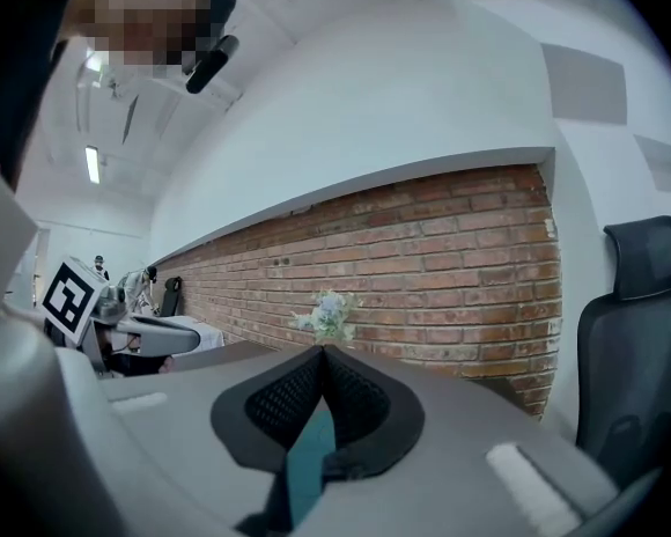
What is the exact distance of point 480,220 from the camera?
44.9cm

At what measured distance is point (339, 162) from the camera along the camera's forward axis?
534 mm

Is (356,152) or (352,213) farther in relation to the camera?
(352,213)

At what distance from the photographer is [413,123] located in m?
0.418

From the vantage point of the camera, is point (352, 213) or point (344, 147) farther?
point (352, 213)

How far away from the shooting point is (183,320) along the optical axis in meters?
1.198

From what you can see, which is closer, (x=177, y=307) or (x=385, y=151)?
(x=385, y=151)

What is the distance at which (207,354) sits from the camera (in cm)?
64.8

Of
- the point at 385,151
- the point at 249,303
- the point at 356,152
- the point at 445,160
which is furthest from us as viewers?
the point at 249,303

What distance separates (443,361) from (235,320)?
110.4 cm

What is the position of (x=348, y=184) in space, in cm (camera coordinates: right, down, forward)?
(4.7, -28.3, 55.0)

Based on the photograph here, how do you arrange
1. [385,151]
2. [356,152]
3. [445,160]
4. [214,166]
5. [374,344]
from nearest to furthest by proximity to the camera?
[445,160], [385,151], [356,152], [374,344], [214,166]

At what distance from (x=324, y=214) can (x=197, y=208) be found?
3.834 ft

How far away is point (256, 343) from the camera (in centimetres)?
87.1

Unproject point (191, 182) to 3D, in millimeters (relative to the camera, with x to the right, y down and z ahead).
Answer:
(-1435, -856, 1295)

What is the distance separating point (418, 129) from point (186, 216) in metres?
1.806

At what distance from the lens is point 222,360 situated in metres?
0.619

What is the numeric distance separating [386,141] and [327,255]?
46.0 centimetres

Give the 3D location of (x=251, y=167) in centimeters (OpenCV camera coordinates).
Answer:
(-44.4, -54.1, 78.1)

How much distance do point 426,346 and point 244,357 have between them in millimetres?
738

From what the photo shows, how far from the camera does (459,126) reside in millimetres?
356

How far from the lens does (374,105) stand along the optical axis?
476 millimetres

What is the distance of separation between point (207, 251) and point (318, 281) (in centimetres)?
114.0
